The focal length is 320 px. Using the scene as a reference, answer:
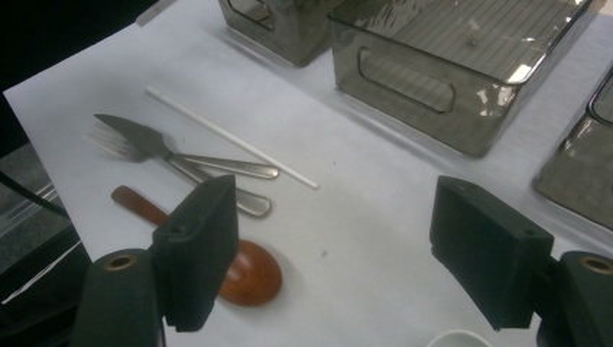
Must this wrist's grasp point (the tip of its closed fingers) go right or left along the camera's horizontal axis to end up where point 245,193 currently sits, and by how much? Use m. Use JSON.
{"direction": "left", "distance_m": 0.059}

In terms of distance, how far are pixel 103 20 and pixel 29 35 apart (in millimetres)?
238

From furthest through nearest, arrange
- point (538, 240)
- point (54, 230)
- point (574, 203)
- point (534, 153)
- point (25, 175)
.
1. point (25, 175)
2. point (54, 230)
3. point (534, 153)
4. point (574, 203)
5. point (538, 240)

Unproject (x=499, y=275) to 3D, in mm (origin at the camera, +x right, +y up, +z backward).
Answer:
(44, -23, -72)

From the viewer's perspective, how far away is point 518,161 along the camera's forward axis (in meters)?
0.24

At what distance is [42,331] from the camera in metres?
0.28

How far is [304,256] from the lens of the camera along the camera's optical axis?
0.22 meters

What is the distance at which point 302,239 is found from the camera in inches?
9.10

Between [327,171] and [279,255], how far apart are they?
0.258 feet

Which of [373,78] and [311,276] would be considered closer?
[311,276]

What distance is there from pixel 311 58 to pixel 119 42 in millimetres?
281

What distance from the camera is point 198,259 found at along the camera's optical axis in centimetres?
6.8

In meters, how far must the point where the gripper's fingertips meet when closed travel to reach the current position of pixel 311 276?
0.12

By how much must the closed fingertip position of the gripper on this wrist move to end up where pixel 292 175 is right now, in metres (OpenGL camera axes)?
(-0.020, 0.005, -0.151)

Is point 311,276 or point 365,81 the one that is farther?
point 365,81

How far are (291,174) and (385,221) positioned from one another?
86 mm

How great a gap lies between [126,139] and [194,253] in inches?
11.35

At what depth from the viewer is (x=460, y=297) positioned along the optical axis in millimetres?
194

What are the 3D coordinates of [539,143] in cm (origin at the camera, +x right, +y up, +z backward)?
(18.3, 2.3, -24.4)

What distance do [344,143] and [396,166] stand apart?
0.05 metres

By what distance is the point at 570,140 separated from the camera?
0.18 m

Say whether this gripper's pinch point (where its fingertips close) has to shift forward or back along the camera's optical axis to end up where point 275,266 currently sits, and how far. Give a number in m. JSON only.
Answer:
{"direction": "forward", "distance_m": 0.095}

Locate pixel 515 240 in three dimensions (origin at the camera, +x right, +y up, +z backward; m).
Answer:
(0.044, -0.014, -0.066)

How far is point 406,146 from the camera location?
0.26m

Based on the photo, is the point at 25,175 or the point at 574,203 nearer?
the point at 574,203

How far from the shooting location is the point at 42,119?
357 mm

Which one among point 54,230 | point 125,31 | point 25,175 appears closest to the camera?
point 125,31
